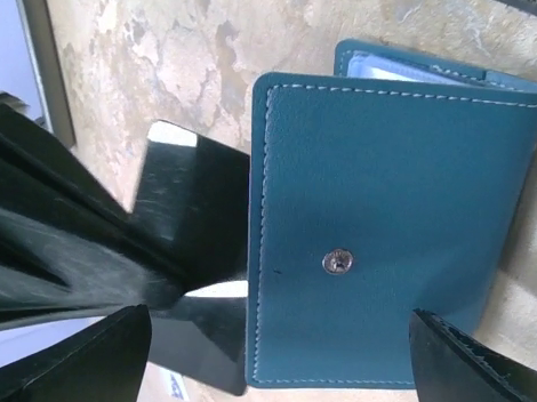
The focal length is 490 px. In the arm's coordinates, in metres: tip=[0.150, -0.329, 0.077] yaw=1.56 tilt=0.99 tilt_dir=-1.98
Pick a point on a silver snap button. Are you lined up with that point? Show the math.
Silver snap button: pixel (338, 259)
Spot straight below the gripper: (278, 322)
Gap right in the image ≈ 0.009 m
Gap up in the image ≈ 0.021 m
Image right, in the arm's axes = (cos(yaw), sin(yaw)) = (cos(1.56), sin(1.56)) = (0.011, 1.000)
Image up, in the arm's axes = (-sin(yaw), cos(yaw)) = (-1.000, 0.011)
Move = gap right × image right + gap up × image up = 0.009 × (0.011, 1.000) + 0.021 × (-1.000, 0.011) = (-0.021, 0.009) m
Target = tip + move = (0.150, -0.329) + (-0.021, 0.009) = (0.129, -0.320) m
Length of the move = √((-0.021)² + 0.009²) = 0.023 m
Lined up (within 0.02 m)? 0.023 ≥ 0.02, so no
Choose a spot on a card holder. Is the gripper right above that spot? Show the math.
Card holder: pixel (392, 145)
Spot straight below the gripper: (278, 322)
Gap right in the image ≈ 0.013 m
Gap up in the image ≈ 0.054 m
Image right, in the arm's axes = (cos(yaw), sin(yaw)) = (cos(1.56), sin(1.56)) = (0.011, 1.000)
Image up, in the arm's axes = (-sin(yaw), cos(yaw)) = (-1.000, 0.011)
Move = gap right × image right + gap up × image up = 0.013 × (0.011, 1.000) + 0.054 × (-1.000, 0.011) = (-0.054, 0.014) m
Target = tip + move = (0.150, -0.329) + (-0.054, 0.014) = (0.096, -0.315) m
Length of the move = √((-0.054)² + 0.014²) = 0.056 m
Lined up (within 0.02 m)? 0.056 ≥ 0.02, so no
